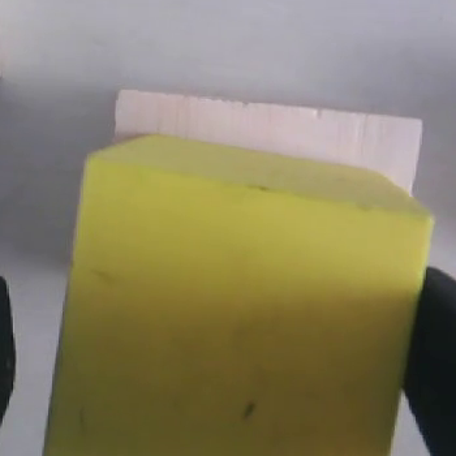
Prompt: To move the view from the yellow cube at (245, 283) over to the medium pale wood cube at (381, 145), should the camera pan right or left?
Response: right

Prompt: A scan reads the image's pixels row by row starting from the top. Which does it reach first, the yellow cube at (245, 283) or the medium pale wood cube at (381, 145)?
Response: the medium pale wood cube

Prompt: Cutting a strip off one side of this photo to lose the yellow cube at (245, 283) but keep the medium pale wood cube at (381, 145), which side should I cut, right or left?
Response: left

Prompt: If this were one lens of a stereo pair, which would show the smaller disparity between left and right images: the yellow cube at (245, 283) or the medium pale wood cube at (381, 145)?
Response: the medium pale wood cube

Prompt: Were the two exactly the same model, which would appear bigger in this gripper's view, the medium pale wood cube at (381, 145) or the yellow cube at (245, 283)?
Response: the yellow cube

